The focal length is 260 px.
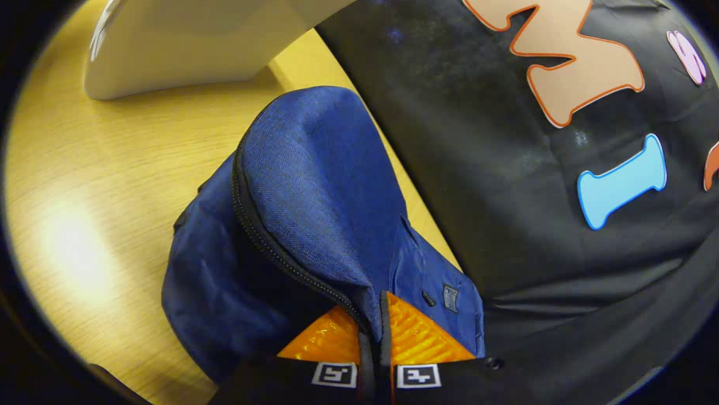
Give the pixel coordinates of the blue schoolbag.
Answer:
(316, 198)

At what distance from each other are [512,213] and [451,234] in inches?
6.54

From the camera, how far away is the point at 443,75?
16.87 inches

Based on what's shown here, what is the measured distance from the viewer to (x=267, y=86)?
0.279 m

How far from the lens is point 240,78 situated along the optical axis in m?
0.236

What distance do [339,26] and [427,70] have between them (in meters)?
0.266

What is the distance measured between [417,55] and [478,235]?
19.52 inches

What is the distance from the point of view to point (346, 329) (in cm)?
9.7

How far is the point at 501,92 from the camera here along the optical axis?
1.275 feet

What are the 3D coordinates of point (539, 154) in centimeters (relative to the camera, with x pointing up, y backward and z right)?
(10.9, -40.7, 36.9)

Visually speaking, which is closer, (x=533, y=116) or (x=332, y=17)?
(x=533, y=116)

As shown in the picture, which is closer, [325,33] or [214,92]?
[214,92]

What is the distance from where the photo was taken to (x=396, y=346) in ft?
0.272

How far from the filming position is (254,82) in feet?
0.853

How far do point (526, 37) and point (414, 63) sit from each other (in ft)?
0.838

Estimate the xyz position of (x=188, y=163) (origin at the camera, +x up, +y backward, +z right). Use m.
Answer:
(0.034, -0.170, -0.144)

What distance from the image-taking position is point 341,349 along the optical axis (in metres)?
0.082

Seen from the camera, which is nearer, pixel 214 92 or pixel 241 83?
pixel 214 92
